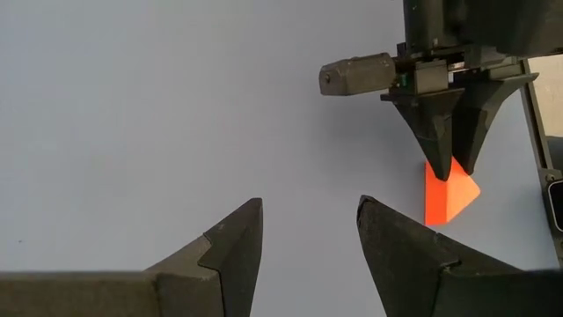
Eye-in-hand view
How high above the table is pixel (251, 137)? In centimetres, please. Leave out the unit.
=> 0.0
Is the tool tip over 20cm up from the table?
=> no
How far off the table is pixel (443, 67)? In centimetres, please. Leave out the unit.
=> 8.0
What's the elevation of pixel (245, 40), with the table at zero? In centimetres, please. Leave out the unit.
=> 0.0
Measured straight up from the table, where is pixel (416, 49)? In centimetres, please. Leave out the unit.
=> 8.5
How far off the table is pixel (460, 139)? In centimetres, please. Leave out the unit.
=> 4.6
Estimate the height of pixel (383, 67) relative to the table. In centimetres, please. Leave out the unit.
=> 8.6
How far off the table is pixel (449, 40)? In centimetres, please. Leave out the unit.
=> 9.4
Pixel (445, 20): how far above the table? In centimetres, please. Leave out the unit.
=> 10.0
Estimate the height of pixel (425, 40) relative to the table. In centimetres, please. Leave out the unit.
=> 9.2
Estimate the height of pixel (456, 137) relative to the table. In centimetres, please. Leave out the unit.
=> 4.4
